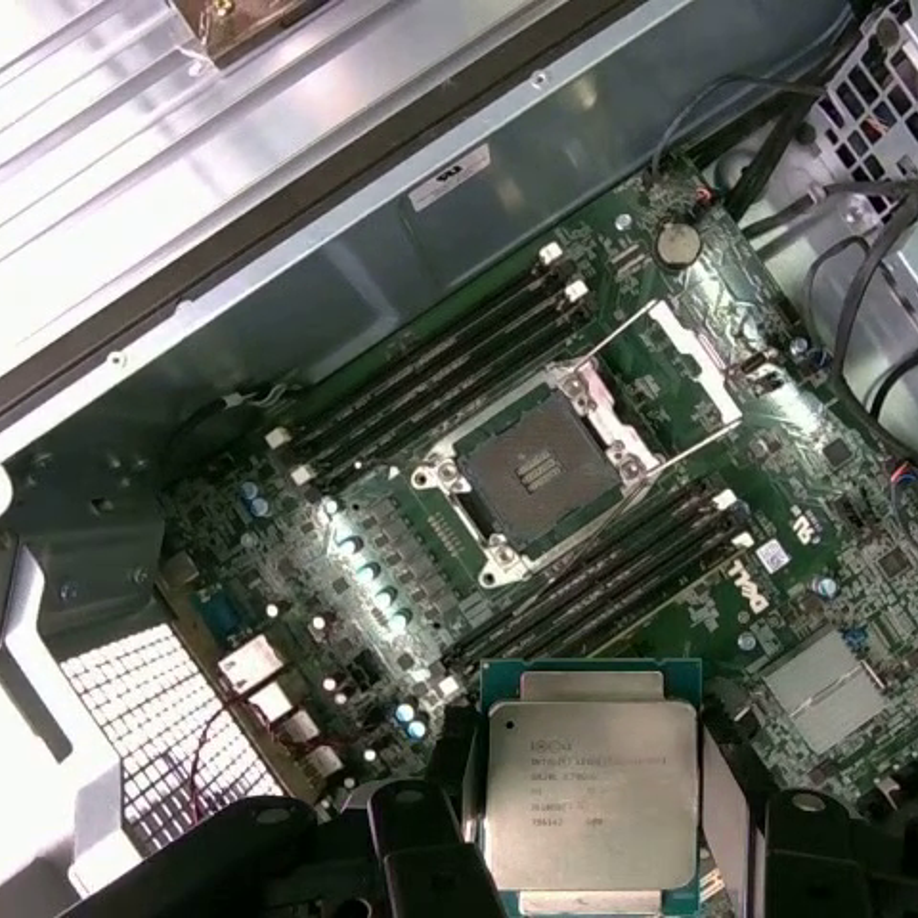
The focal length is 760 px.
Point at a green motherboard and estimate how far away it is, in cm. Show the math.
Pixel: (595, 459)
Opposite edges: (339, 756), (844, 420)
Size in the image = √((844 - 339)² + (756 - 420)²) = 607 px
True size ≈ 28.1 cm
Distance = focal length · true size / size in the image = 760 · 28.1 / 607 = 35.2 cm
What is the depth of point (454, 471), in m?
0.348
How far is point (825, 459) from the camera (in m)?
0.356
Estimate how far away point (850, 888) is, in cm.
8.8
